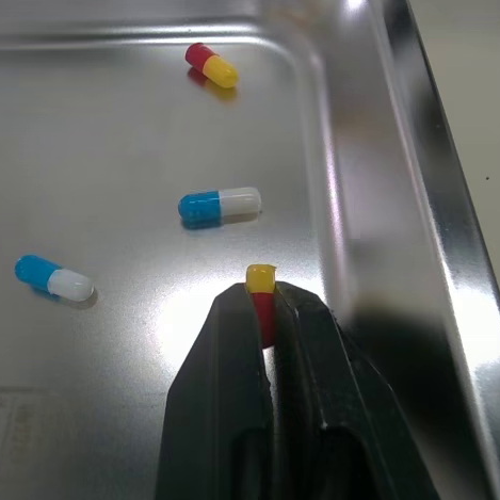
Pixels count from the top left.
(1) Printed on a clear overhead transparency and flipped over, which side of the blue-white capsule at pixel (x=43, y=274) would the red-yellow capsule at pixel (x=200, y=58) show up on, left or right?
Solution: left
(2) To push the red-yellow capsule at pixel (x=200, y=58) away from the blue-white capsule at pixel (x=43, y=274), should I put my hand on the left or right side of the red-yellow capsule at pixel (x=200, y=58), as seen from the camera?
Solution: left
